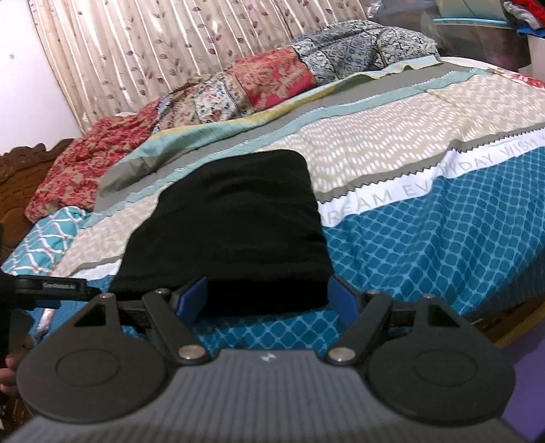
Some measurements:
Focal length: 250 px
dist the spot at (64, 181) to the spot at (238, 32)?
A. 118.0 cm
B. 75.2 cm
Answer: A.
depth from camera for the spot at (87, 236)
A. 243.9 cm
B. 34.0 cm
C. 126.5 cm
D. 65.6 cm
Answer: D.
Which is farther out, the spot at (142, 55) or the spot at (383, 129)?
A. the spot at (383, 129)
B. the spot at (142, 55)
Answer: B.
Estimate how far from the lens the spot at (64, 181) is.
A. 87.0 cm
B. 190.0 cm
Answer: A.
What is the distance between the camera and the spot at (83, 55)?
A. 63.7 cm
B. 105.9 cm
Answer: B.
